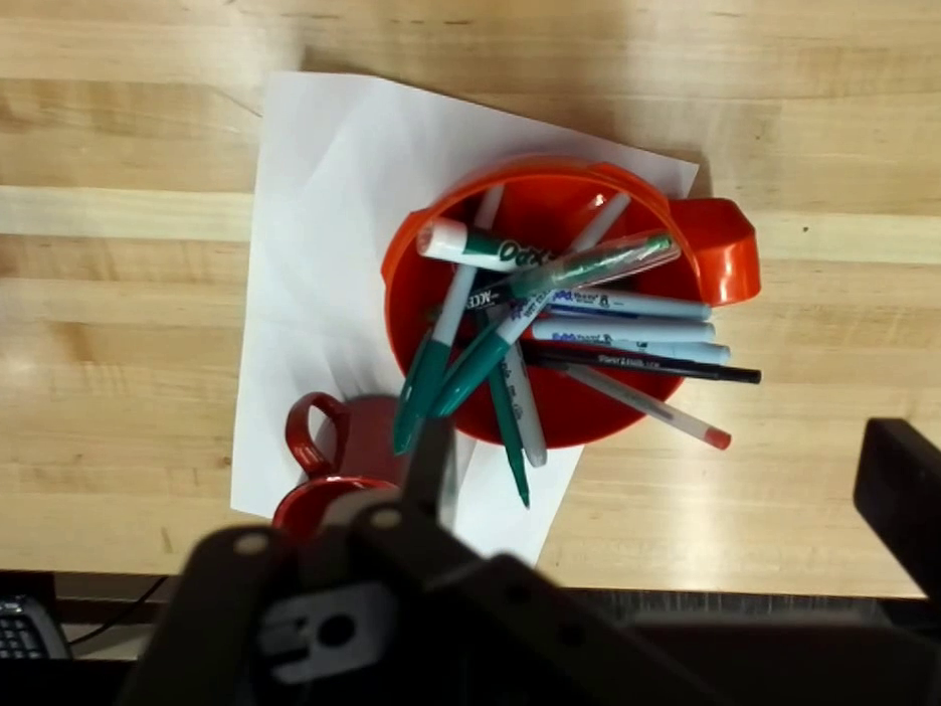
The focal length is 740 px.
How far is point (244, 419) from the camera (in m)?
0.45
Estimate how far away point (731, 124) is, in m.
0.35
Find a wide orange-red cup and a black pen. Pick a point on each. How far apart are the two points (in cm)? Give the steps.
Wide orange-red cup: pixel (717, 259), depth ~ 30.8 cm
Black pen: pixel (547, 355), depth ~ 35.3 cm
Difference across the image ~ 8.0 cm
Depth difference = 35.3 - 30.8 = 4.5 cm
Straight-line distance = sqrt(difference across the image**2 + depth difference**2) = sqrt(8.0**2 + 4.5**2) = 9.2 cm
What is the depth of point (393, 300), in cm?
31.7
